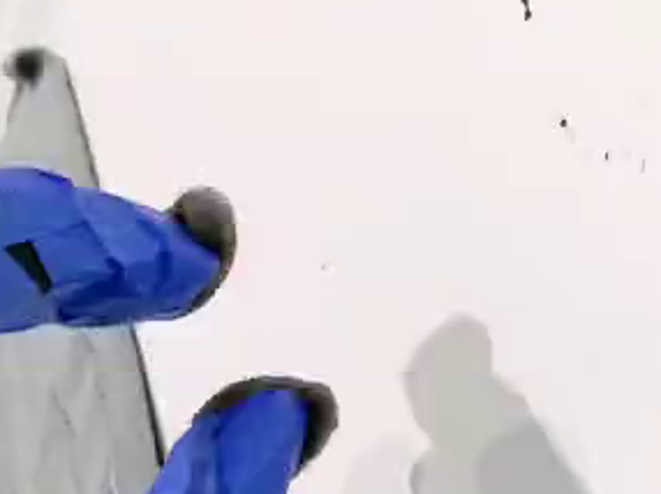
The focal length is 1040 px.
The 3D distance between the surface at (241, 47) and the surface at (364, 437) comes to 10.9cm.
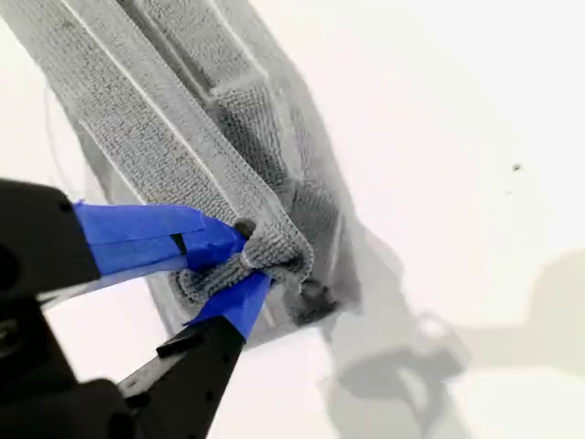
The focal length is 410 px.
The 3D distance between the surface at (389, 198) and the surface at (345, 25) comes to 6.6cm.
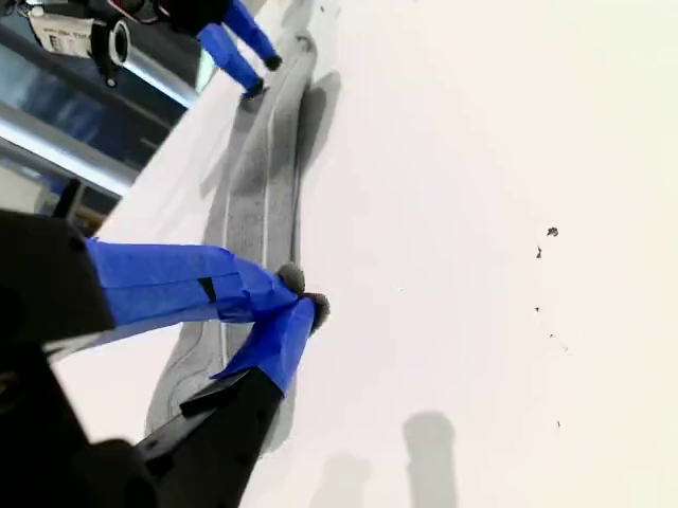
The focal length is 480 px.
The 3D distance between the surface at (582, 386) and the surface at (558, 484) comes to 3.0cm.
